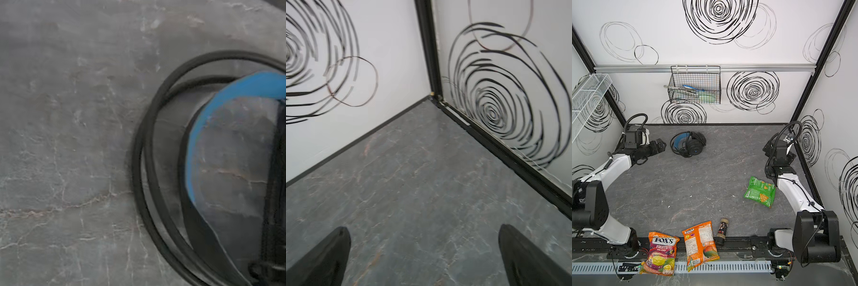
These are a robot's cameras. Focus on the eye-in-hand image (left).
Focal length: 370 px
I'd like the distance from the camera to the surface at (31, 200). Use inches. 8.9 in
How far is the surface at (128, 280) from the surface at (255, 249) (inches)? 4.1 in
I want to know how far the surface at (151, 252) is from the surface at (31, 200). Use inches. 3.2 in
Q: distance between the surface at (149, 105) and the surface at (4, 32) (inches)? 4.2 in
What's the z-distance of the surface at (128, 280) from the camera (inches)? 9.1 in
